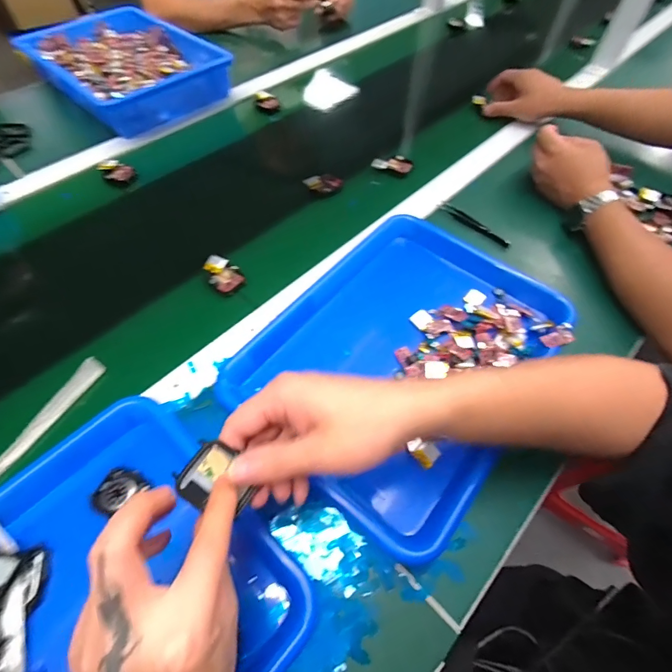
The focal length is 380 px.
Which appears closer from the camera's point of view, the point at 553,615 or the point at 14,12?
the point at 553,615

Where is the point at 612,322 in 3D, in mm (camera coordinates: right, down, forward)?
(332, -16, 455)

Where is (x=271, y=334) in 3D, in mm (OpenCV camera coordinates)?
(-68, -2, 396)

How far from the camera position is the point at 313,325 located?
41.6 centimetres

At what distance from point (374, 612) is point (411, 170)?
555 millimetres

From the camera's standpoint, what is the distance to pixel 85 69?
2.209 ft

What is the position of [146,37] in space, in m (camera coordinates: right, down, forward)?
(-0.389, -0.613, 0.770)

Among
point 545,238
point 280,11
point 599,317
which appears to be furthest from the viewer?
point 280,11

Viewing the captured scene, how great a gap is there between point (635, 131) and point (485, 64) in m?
1.320

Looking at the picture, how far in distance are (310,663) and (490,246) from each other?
48.6 cm

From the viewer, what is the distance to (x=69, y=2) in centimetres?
191.8

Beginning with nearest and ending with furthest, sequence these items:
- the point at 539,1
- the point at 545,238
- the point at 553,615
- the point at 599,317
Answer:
1. the point at 553,615
2. the point at 599,317
3. the point at 545,238
4. the point at 539,1

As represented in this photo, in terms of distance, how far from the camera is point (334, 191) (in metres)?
0.561

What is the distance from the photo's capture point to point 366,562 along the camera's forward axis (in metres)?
0.311

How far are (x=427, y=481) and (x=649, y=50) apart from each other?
77.61 inches

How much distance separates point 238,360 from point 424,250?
0.271 metres

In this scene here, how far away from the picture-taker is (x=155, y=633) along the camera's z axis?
168 mm

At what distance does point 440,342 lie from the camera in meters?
0.403

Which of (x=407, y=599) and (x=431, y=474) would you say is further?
(x=431, y=474)

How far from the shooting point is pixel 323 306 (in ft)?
1.393

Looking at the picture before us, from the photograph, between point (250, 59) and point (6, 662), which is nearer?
point (6, 662)

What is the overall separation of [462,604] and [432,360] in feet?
0.680

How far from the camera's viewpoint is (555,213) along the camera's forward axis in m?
0.529
